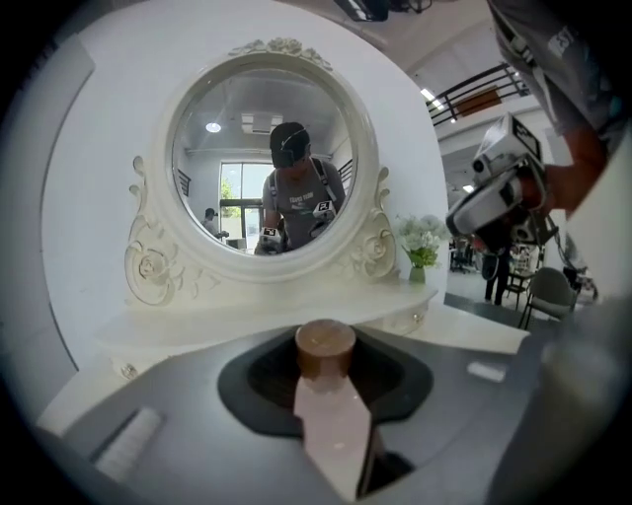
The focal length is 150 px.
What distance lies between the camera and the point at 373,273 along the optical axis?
0.386 metres

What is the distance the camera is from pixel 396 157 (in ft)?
1.436

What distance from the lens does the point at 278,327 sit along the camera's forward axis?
0.221 metres

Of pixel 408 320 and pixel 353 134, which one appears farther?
pixel 353 134

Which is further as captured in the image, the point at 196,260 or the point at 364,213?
the point at 364,213

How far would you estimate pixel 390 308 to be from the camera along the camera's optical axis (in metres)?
0.263

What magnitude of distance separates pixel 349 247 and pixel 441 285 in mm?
603

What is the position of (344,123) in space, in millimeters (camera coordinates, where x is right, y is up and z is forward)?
(73, 368, 342)

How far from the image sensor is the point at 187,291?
0.236 m

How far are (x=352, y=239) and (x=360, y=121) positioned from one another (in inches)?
13.70

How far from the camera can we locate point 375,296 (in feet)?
1.059

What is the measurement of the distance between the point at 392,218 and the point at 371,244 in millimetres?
139

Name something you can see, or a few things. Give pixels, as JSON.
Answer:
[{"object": "container", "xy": [325, 348]}, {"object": "ornate round mirror", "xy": [266, 167]}]

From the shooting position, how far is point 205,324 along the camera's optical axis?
213 millimetres

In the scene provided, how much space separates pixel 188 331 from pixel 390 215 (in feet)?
1.847

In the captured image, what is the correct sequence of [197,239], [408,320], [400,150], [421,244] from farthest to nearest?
[400,150], [421,244], [408,320], [197,239]

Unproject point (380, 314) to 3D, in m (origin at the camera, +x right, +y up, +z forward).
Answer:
(0.113, -0.112, 0.249)

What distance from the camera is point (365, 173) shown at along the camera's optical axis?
0.355 m
